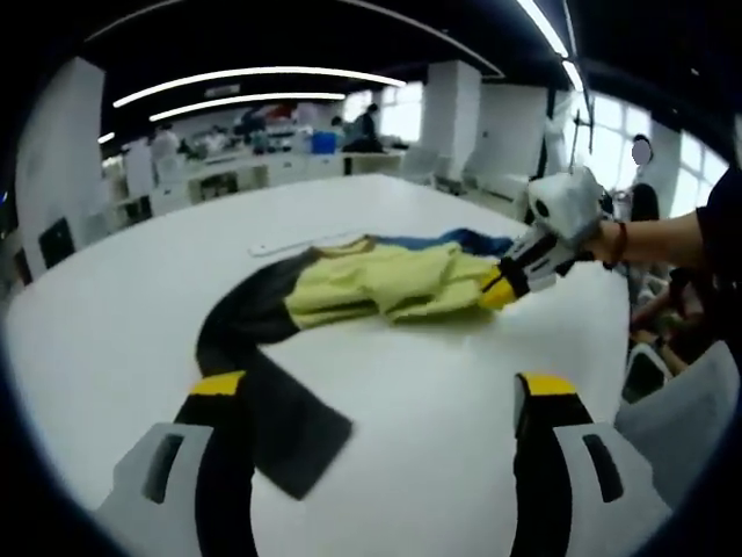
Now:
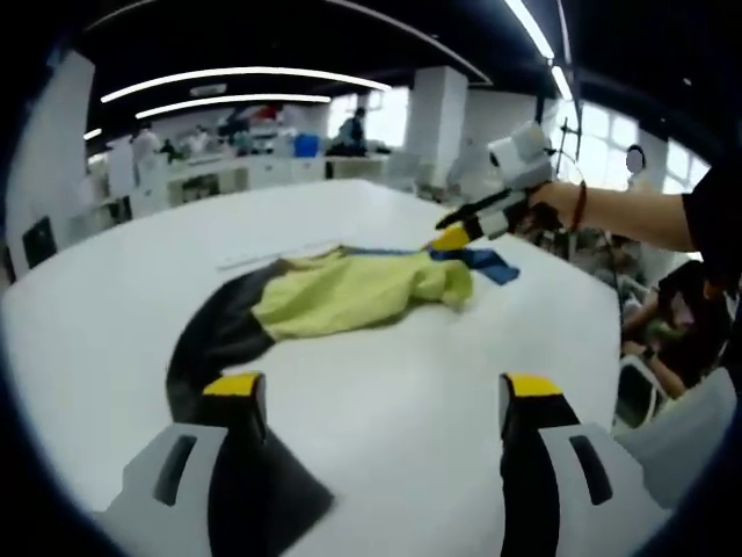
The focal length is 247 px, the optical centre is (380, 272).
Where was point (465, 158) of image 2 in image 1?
[481, 151]
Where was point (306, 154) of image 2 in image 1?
[324, 151]
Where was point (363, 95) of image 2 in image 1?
[377, 91]
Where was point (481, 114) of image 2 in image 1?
[495, 107]
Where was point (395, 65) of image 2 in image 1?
[408, 61]
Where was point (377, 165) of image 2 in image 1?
[395, 160]
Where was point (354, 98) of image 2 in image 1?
[368, 94]
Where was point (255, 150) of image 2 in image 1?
[272, 148]
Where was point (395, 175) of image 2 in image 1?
[413, 169]
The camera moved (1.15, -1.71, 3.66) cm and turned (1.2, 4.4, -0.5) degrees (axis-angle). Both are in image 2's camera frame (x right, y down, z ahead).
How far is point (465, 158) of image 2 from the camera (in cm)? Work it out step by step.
Same point in image 1: (481, 151)
Lens distortion: too large to triangulate
Depth ≈ 442.1 cm
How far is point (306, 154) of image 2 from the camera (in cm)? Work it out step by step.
Same point in image 1: (324, 151)
Lens distortion: too large to triangulate
Depth ≈ 231.4 cm
